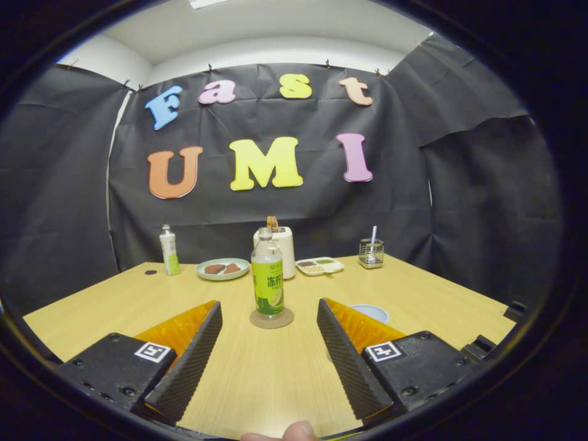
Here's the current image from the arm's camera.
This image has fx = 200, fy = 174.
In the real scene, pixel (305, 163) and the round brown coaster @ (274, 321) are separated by 78 centimetres, point to point.
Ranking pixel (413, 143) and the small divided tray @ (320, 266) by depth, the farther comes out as pixel (413, 143).
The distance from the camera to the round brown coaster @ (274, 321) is 35 centimetres.
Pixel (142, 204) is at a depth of 79 centimetres.
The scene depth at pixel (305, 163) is 90 centimetres.
